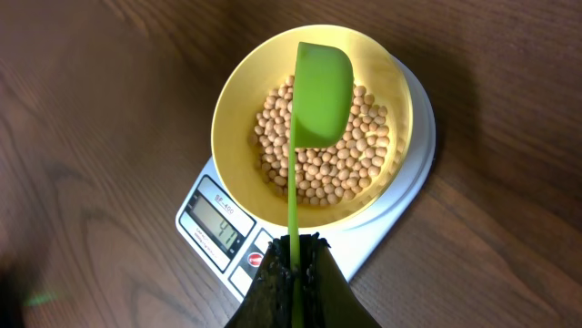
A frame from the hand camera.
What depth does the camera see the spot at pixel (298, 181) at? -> 20.0 centimeters
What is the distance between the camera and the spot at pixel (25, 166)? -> 41.1 centimeters
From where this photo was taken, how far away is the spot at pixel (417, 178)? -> 19.3 centimeters
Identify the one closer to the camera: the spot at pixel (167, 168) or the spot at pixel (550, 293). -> the spot at pixel (550, 293)
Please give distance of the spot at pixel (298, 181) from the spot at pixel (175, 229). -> 15.8 centimeters
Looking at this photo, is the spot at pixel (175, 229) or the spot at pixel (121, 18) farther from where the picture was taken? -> the spot at pixel (121, 18)
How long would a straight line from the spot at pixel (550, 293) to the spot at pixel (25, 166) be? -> 58.3 centimeters
